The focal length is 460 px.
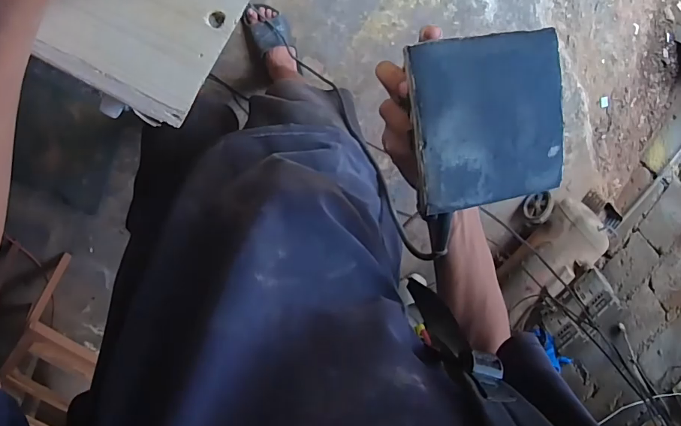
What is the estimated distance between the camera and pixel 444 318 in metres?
0.379

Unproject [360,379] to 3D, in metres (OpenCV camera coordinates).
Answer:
(0.017, 0.104, 0.277)

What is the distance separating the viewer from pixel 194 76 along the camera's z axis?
201 mm

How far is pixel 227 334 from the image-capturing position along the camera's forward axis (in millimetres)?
289

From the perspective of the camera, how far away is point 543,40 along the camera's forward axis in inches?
10.47

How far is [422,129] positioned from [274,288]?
161 mm

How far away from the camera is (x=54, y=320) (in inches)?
69.31

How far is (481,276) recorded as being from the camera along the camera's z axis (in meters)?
0.444

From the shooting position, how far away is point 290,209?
15.82 inches

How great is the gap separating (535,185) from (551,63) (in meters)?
0.079

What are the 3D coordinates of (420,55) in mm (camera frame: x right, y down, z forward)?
(50, -89, 258)

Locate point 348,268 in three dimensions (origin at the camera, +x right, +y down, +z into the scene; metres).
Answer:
(0.008, 0.049, 0.410)

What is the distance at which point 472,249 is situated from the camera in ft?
1.439

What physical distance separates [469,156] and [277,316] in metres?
0.174

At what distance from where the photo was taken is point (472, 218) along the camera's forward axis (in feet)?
1.440
